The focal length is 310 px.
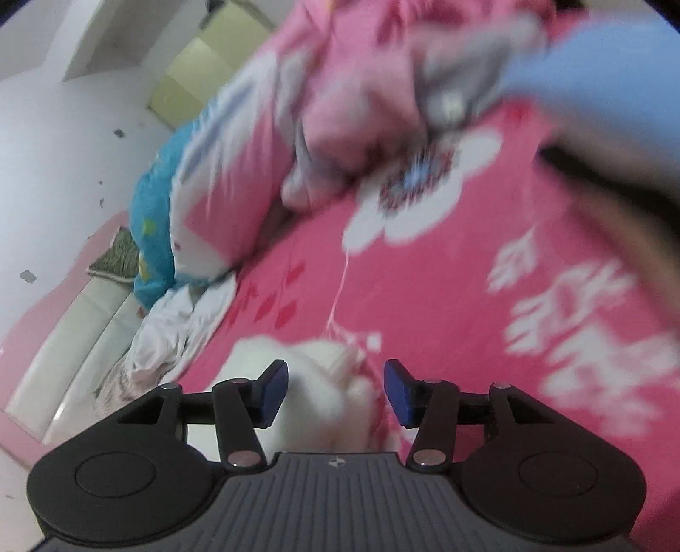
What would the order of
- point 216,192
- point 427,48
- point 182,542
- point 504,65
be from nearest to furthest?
1. point 182,542
2. point 504,65
3. point 427,48
4. point 216,192

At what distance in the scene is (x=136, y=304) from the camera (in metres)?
1.173

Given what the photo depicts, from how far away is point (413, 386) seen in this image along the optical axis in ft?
0.308

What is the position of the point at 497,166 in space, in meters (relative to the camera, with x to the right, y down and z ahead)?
(0.149, -0.118, 0.254)

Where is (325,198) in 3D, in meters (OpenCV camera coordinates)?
(-0.021, -0.161, 0.530)

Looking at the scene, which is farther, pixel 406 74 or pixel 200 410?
pixel 406 74

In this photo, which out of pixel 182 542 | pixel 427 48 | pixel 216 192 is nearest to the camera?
pixel 182 542

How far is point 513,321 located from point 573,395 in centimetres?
5.6

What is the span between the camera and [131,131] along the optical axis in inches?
63.66

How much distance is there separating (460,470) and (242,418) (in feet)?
0.170

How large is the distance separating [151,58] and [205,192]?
2582 mm

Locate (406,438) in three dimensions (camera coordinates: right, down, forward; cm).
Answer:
(3.4, 7.4, 14.7)

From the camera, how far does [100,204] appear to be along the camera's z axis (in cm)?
129.7

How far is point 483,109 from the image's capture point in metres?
0.336

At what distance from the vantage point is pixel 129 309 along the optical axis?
1144 millimetres

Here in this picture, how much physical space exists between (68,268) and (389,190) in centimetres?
143.0

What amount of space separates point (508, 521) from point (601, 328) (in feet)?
0.367

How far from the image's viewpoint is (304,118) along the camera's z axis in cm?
40.3

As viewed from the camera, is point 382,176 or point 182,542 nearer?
point 182,542

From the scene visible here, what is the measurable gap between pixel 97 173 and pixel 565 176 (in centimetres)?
200.6

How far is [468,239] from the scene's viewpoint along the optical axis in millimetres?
221

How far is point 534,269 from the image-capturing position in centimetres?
15.6

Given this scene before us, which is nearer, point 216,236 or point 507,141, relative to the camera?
point 507,141
